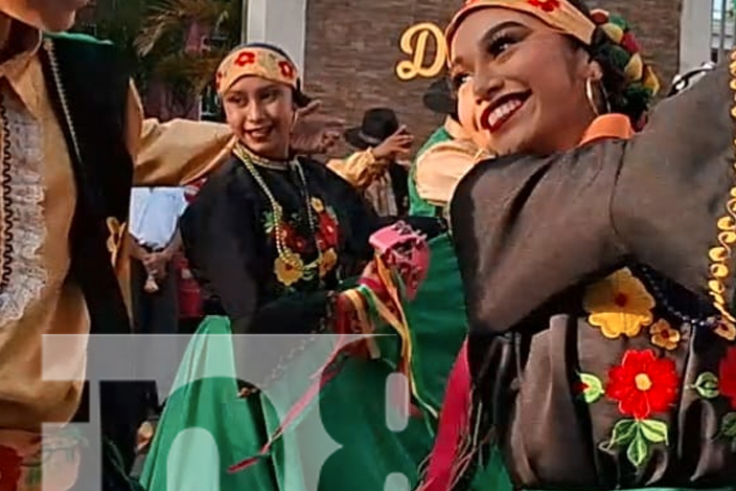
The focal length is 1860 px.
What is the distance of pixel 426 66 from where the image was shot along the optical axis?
458 inches

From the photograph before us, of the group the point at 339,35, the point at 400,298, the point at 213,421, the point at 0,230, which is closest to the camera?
the point at 0,230

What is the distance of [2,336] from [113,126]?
34cm

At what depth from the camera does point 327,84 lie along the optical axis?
45.3ft

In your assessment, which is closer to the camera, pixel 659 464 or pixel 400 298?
pixel 659 464

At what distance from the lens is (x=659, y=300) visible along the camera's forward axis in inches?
96.4

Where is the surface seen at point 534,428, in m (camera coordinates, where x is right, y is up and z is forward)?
(0.22, -0.25, 2.50)

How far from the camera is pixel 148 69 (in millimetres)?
16932

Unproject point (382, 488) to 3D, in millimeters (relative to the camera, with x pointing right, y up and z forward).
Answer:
(37, -639, 4899)

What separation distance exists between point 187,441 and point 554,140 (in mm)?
2415

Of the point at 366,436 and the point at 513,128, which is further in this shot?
the point at 366,436

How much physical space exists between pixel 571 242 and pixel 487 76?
1.58 ft

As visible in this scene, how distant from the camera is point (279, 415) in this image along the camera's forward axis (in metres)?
4.79

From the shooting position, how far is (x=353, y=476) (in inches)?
192

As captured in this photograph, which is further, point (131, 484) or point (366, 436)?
point (366, 436)

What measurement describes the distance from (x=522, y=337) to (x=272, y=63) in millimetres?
2735

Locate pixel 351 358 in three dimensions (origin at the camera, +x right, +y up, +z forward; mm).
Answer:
(-41, -285, 4701)

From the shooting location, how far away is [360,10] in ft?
45.6

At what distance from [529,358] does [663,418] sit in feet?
0.67

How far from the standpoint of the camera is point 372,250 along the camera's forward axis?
15.4ft

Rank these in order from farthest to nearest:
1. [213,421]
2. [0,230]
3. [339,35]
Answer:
[339,35] > [213,421] > [0,230]

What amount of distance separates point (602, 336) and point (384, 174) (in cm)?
353

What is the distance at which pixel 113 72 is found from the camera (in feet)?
8.27
